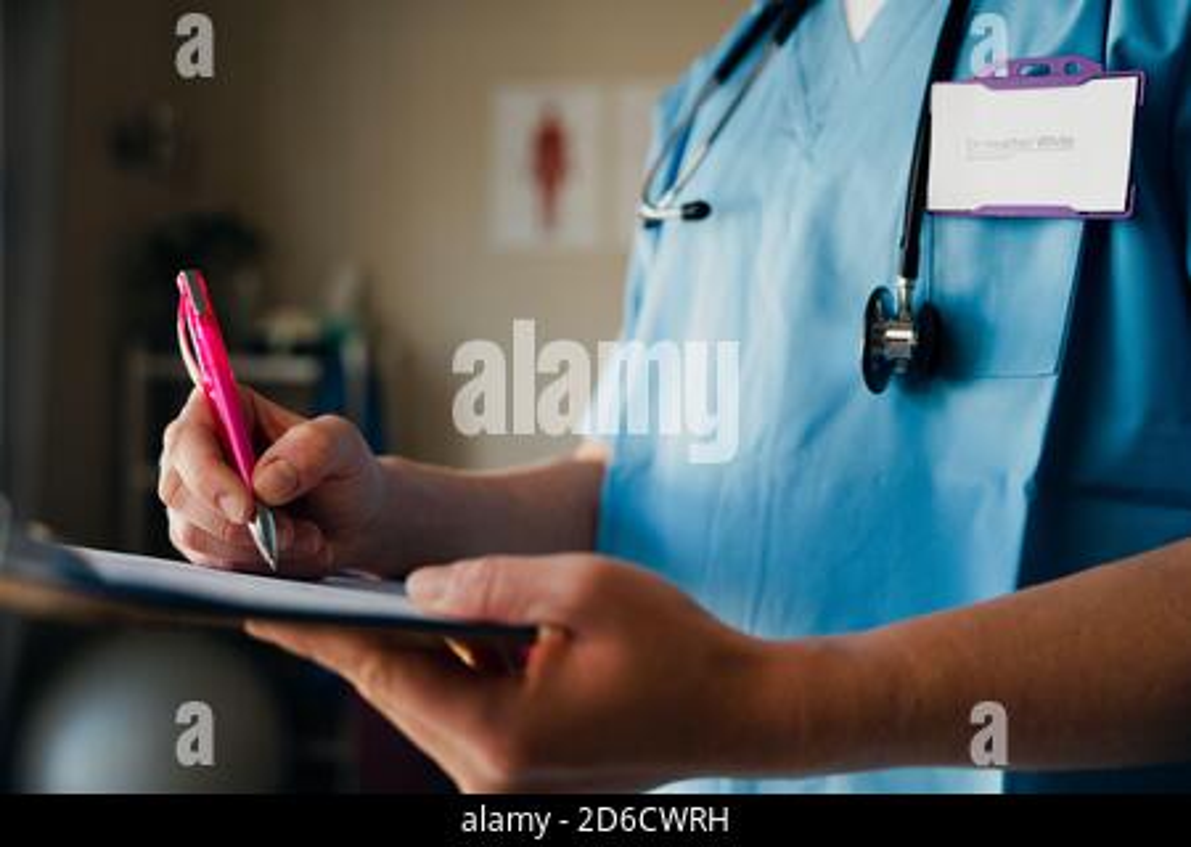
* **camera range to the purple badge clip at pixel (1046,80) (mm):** 888
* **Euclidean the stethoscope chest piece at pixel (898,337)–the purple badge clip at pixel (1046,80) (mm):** 125
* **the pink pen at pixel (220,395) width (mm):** 13
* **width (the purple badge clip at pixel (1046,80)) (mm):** 79
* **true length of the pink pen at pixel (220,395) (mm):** 129
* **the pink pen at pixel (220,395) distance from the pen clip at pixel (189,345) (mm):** 34
